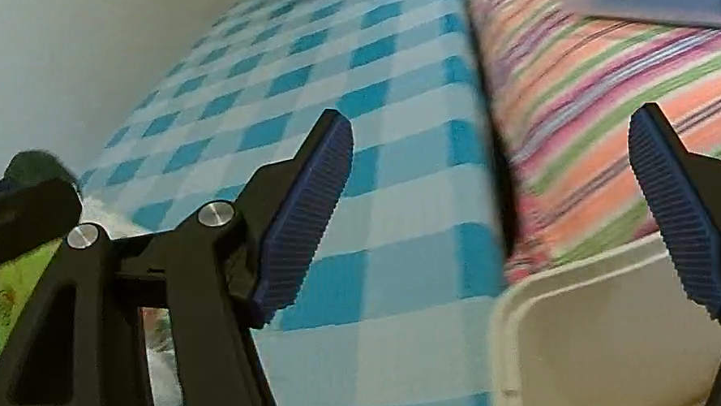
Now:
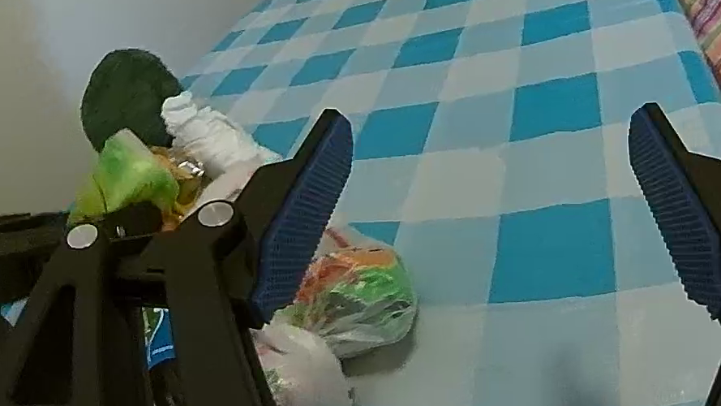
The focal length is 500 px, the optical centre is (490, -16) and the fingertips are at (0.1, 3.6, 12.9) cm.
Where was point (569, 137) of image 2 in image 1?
[349, 202]
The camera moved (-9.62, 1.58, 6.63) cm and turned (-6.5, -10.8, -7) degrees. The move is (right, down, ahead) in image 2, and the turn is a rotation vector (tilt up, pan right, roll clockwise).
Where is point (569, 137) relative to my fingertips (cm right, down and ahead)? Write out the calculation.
Match in image 1: (349, 202)
Lens distortion: too large to triangulate
Depth by eye ≈ 27.6 cm
Right of the camera ≈ 4.6 cm
Down from the camera ≈ 8.8 cm
Offset = (right, down, depth) - fingertips = (4.6, 8.8, 27.6) - (0.1, 3.6, 12.9) = (4.5, 5.2, 14.7) cm
Between the fingers? no
